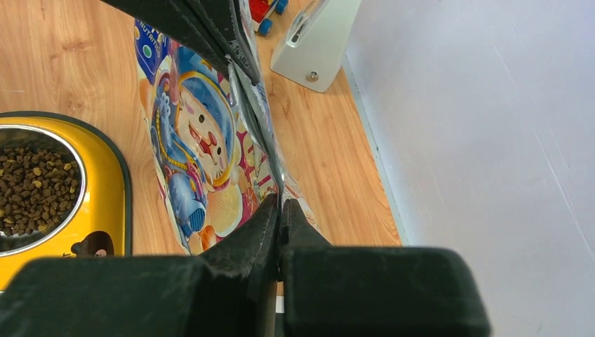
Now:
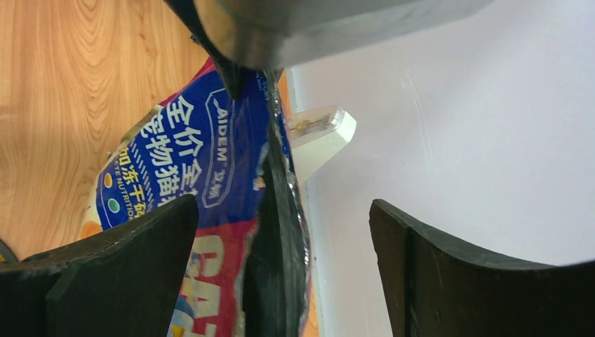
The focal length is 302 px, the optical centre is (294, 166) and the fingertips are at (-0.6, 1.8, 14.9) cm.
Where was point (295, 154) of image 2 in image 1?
[313, 28]
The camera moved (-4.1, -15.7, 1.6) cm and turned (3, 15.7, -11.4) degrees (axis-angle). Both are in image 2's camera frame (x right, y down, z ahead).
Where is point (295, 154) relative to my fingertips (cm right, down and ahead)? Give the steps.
In image 1: (313, 28)
Lens distortion: small
Without the rotation = (313, 28) rotated by (-3, -15.7, 11.4) degrees = (256, 44)
Shift in y = 44 - 154 = -110 px
Pixels from centre = 44 - 166 = -122 px
Depth = (focal length · move down - pixels from centre · move ahead) / shift = (302 · (-15.7) - (-122) · 1.6) / (-110) = (-4741.4 - (-195.2)) / (-110) = -4546.2 / (-110) = 41.3 cm
Right of the camera = (x - centre x) · depth / focal length = (295 - 294) · 41.3 / 302 = 0.1 cm
Down from the camera = (y - centre y) · depth / focal length = (154 - 166) · 41.3 / 302 = -1.6 cm
Offset = (right, down, depth) - fingertips = (0.1, -1.6, 41.3) - (-0.6, 1.8, 14.9) = (0.7, -3.4, 26.4) cm
Would the fingertips close on that exact spot? no
